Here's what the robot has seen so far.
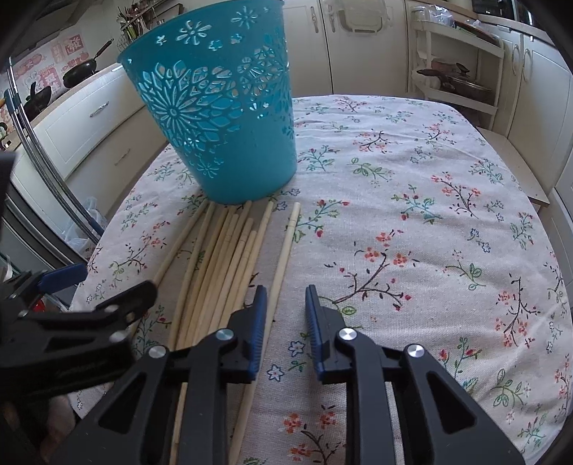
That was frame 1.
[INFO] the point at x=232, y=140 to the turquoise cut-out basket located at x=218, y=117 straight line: 2.0 cm.
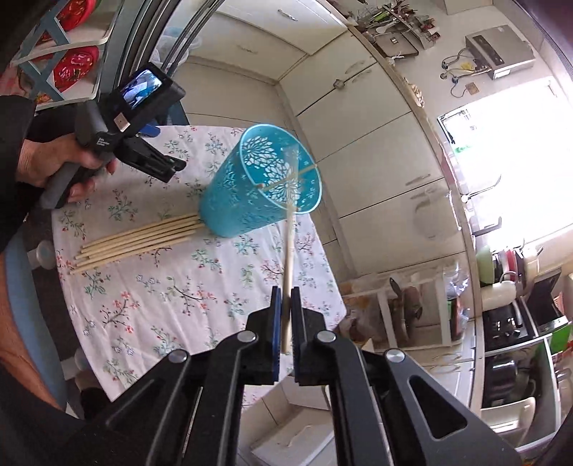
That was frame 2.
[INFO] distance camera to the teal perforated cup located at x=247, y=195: 23.1 cm.
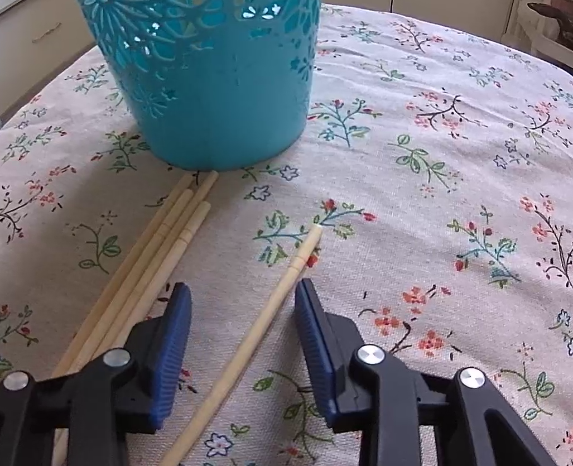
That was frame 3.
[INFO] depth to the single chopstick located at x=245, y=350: 11.9 cm.
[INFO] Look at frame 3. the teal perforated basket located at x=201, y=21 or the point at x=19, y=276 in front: The teal perforated basket located at x=201, y=21.
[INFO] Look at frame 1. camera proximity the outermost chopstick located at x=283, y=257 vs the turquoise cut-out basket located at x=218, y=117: The turquoise cut-out basket.
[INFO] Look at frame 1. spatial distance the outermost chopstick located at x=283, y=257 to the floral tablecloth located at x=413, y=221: 10.0 cm.
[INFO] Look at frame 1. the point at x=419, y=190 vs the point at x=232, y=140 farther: The point at x=419, y=190.
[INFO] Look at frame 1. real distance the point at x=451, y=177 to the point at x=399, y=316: 15.1 cm.
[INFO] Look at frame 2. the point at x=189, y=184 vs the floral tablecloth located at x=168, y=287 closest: The floral tablecloth located at x=168, y=287.
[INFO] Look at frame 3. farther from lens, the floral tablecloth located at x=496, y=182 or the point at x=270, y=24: The floral tablecloth located at x=496, y=182.
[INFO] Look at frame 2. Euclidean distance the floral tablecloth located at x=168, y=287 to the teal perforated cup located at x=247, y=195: 16.4 cm.
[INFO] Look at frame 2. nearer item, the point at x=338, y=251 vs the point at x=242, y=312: The point at x=242, y=312.
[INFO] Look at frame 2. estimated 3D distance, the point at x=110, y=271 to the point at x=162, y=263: 7.7 cm.
